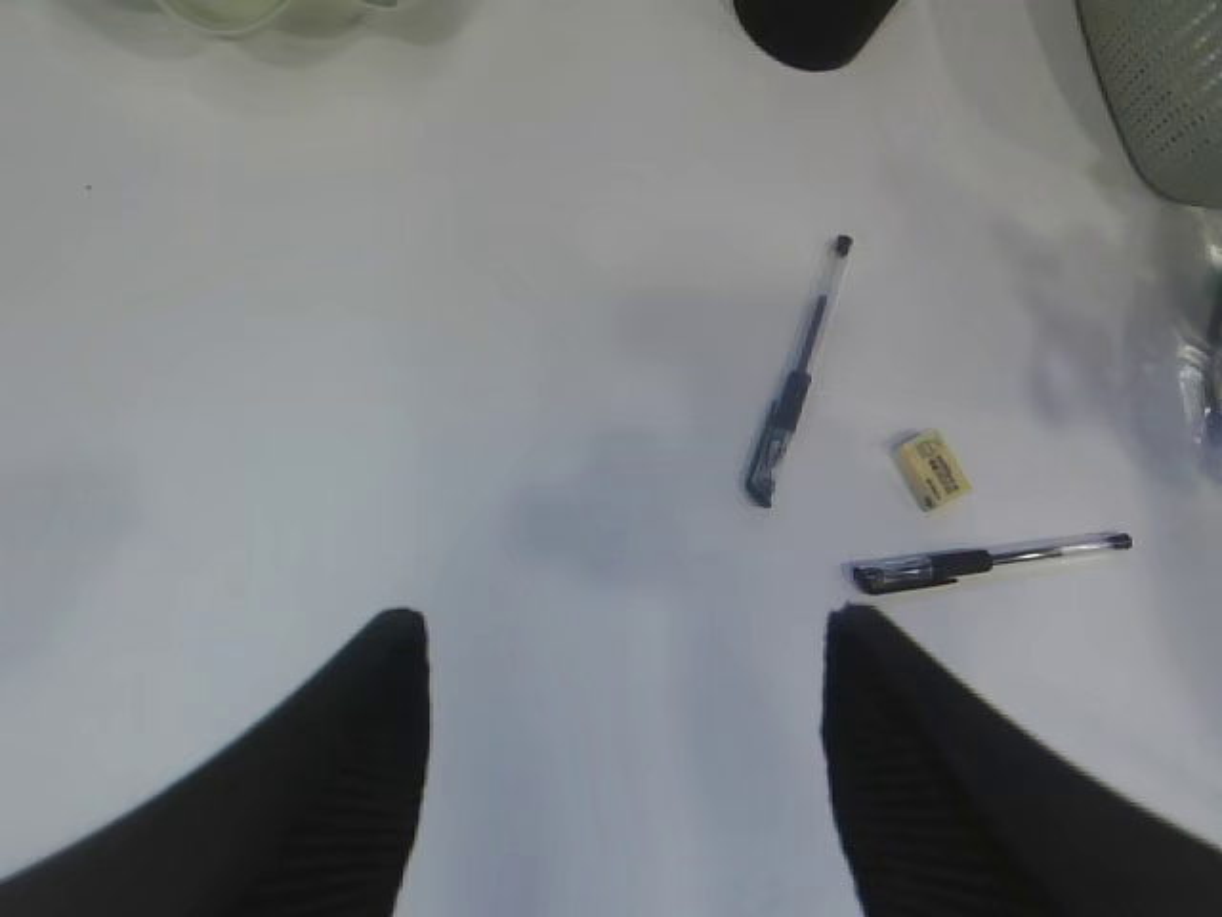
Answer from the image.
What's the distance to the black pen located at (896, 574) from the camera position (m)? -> 0.412 m.
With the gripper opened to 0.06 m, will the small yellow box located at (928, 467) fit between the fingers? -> Yes.
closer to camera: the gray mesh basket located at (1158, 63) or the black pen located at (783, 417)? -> The black pen.
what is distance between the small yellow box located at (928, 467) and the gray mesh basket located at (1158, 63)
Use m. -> 0.279 m.
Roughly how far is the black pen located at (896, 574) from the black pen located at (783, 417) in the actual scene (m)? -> 0.084 m.
